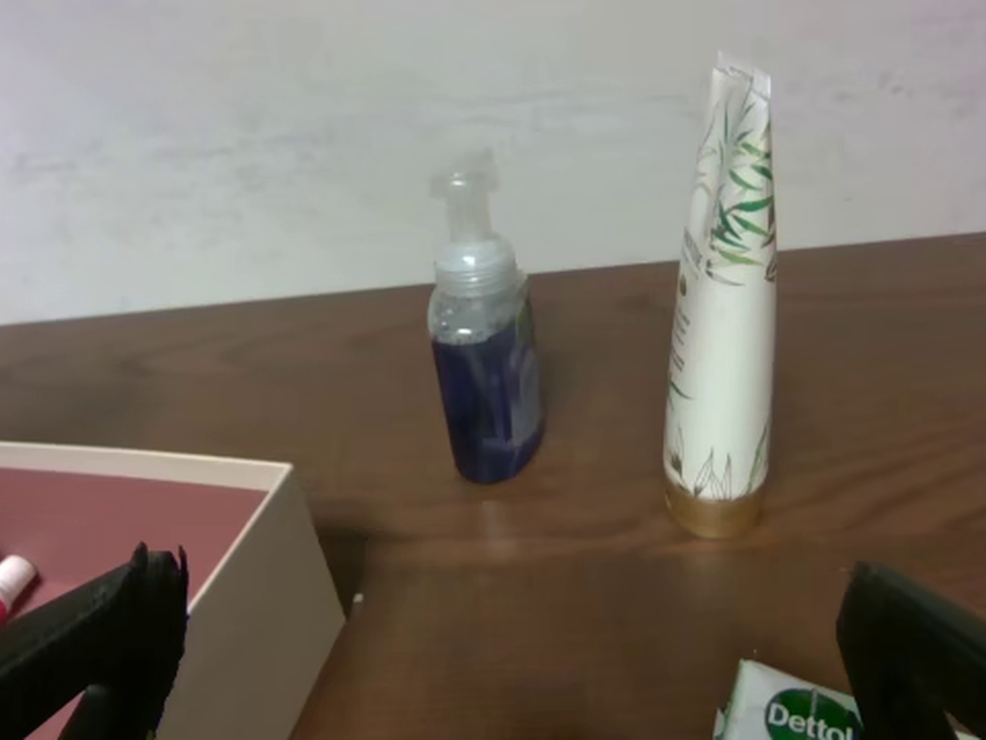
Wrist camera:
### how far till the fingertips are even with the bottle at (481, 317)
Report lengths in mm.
~235 millimeters.

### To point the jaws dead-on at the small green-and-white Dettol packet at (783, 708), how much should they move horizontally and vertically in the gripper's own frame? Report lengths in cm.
9 centimeters right; 12 centimeters down.

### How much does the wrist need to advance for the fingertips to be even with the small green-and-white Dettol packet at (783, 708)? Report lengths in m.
~0.08 meters.

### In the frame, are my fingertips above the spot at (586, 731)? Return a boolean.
True.

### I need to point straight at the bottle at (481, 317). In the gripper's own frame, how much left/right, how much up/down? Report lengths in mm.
15 millimeters left; 42 millimeters down.

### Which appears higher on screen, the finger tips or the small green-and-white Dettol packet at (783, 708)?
The finger tips.

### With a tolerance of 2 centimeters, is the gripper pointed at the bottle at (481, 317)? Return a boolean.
False

